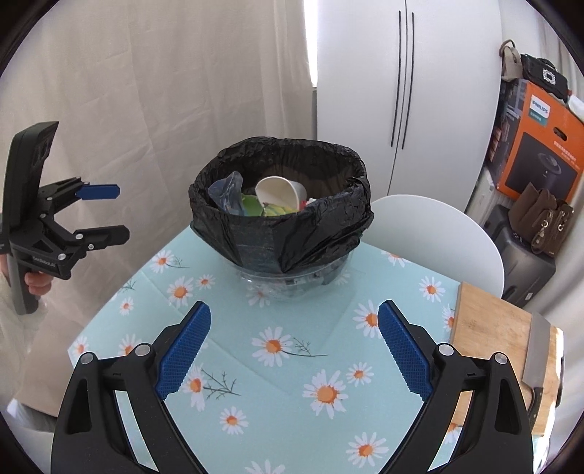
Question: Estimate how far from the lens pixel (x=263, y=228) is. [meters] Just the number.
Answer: 0.214

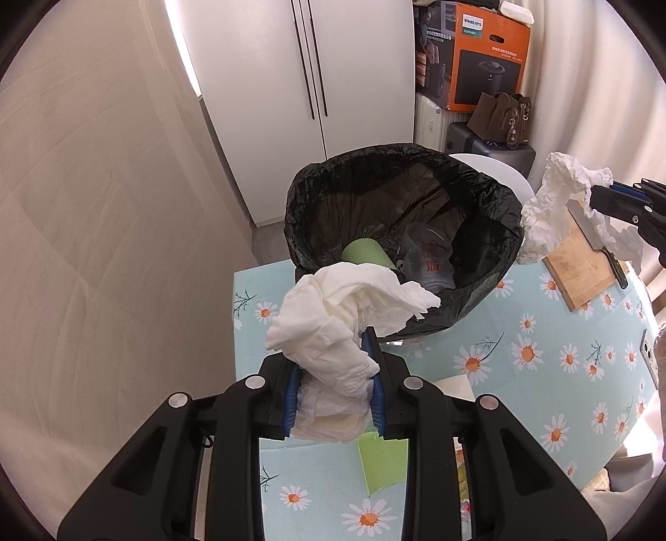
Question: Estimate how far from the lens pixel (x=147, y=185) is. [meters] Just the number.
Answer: 0.478

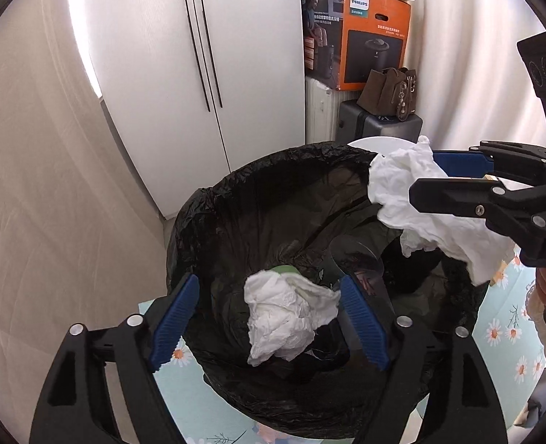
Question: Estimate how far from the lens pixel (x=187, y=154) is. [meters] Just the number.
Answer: 1.104

